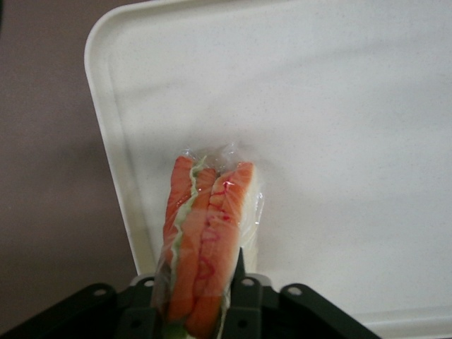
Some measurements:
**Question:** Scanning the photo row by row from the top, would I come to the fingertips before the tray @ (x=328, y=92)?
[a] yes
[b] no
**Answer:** b

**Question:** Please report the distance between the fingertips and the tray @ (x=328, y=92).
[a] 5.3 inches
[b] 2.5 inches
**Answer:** a

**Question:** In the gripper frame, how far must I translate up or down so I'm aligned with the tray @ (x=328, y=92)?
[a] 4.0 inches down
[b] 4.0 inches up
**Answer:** b

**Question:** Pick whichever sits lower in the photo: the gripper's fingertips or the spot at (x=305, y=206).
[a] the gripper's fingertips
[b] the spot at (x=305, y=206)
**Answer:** a

